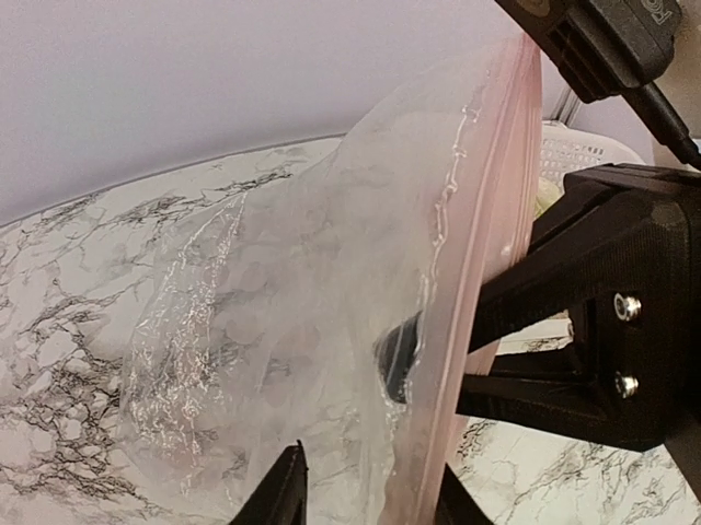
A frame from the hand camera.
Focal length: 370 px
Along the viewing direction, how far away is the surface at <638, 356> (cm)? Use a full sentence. The depth of the surface at <638, 356> is 6.5 centimetres.
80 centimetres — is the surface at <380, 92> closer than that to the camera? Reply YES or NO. YES
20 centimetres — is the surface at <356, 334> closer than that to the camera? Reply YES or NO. NO
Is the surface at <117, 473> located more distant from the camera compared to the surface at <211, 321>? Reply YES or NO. NO
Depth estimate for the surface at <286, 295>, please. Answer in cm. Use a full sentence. The distance between the lens and the surface at <286, 295> is 36.2 centimetres.
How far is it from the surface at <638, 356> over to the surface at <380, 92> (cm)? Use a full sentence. The segment joining the surface at <638, 356> and the surface at <380, 92> has a length of 52.5 centimetres.
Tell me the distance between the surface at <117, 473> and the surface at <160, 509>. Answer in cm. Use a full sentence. Measured in 3D, the distance from the surface at <117, 473> to the surface at <160, 509> is 5.3 centimetres.
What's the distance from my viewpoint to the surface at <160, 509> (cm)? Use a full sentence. The surface at <160, 509> lies at roughly 23.4 centimetres from the camera.
